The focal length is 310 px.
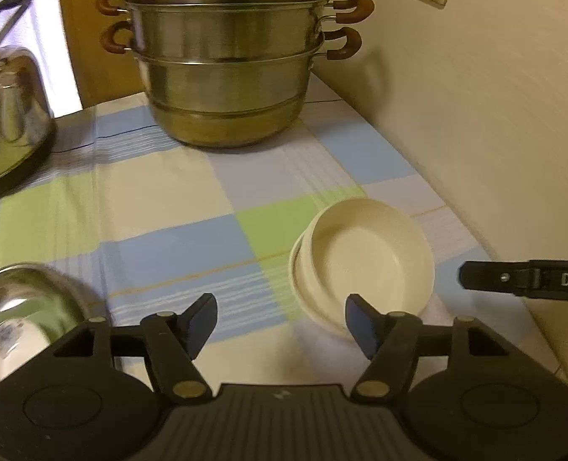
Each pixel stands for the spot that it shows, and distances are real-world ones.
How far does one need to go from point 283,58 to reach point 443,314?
0.352 m

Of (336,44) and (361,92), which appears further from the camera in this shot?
(361,92)

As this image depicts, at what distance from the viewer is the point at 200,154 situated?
0.424m

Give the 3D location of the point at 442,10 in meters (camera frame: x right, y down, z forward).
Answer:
(0.218, -0.299, 0.308)

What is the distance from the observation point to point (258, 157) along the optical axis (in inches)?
17.00

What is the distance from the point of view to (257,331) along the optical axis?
0.930ft

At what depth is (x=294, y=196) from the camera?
39.2 cm

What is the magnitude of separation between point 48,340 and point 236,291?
0.201m

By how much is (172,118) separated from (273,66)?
14.9 centimetres

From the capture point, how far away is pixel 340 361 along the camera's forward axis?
272mm

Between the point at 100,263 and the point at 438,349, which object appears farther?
the point at 100,263

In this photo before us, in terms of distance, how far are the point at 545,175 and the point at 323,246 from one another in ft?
0.919

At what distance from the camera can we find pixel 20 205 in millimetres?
332

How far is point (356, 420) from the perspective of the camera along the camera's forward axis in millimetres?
51

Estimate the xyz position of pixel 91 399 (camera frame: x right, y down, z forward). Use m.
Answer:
(-0.041, 0.036, 0.050)

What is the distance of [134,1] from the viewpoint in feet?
0.863

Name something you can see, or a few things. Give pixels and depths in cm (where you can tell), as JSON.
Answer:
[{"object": "lidded steamer pot", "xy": [231, 63], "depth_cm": 31.7}, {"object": "cream bowls", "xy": [367, 264], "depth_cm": 29.3}, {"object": "steel bowl", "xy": [17, 289], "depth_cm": 24.0}, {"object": "white flowered dish", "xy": [4, 348]}, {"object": "kettle", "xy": [0, 113]}, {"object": "table", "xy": [155, 193], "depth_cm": 37.4}]

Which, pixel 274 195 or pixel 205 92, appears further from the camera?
pixel 274 195
